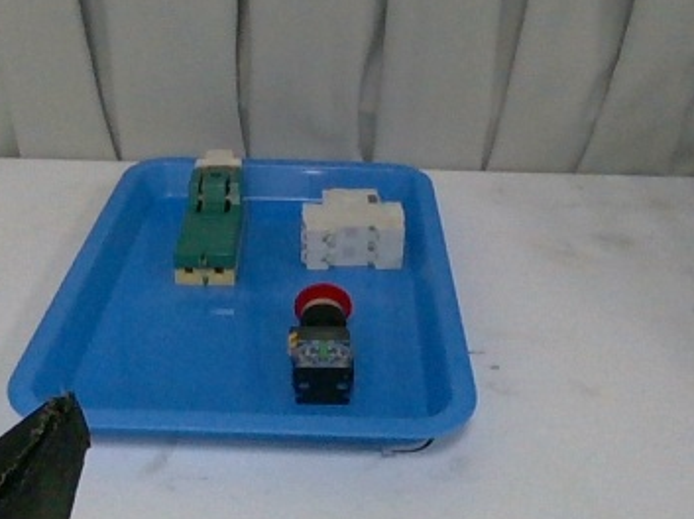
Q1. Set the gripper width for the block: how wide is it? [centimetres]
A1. ~7.5 cm

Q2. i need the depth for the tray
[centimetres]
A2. ~50.9 cm

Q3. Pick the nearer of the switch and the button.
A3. the button

